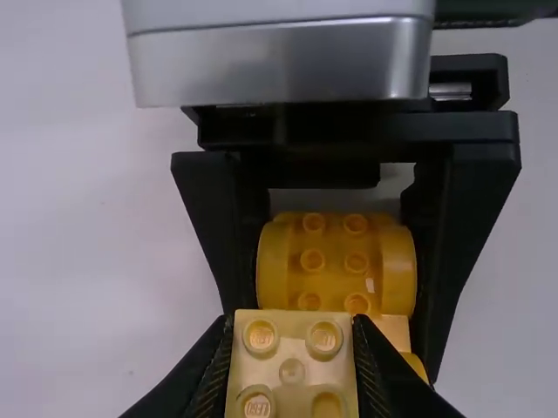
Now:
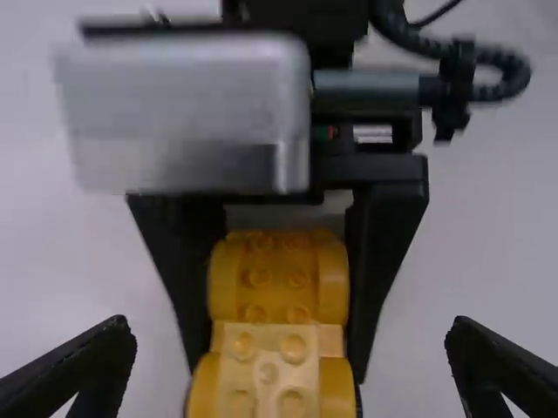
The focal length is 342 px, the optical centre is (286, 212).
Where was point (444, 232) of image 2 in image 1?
[506, 223]
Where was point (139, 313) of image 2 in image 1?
[166, 311]
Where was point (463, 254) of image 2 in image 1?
[531, 247]
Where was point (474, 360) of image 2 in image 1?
on the gripper
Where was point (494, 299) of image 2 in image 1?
out of view
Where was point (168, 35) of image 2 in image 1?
moved
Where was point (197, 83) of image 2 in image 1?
out of view
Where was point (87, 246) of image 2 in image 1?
[113, 240]
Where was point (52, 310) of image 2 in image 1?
[76, 307]
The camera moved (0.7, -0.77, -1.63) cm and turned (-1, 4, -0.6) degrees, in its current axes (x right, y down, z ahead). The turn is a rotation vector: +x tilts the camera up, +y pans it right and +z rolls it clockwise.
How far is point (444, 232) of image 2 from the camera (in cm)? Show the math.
In image 1: (506, 223)
Lens distortion: small
With the camera's turn undone = (506, 223) rotated by (1, -4, 0.6) degrees = (473, 219)
Shift in x = 473 - 444 = 29 px
Pixels from centre = 473 - 286 = 187 px
Depth = (focal length * move right - pixels from centre * move ahead) / shift = (342 * 0.7 - 187 * (-1.63)) / 29 = (239.4 - (-304.81)) / 29 = 544.21 / 29 = 18.8 cm
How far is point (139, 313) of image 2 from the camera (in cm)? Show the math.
In image 1: (166, 311)
Lens distortion: small
With the camera's turn undone = (166, 311) rotated by (1, -4, 0.6) degrees = (138, 306)
Shift in y = 306 - 313 = -7 px, too small to triangulate
Depth by eye ~ 16.0 cm
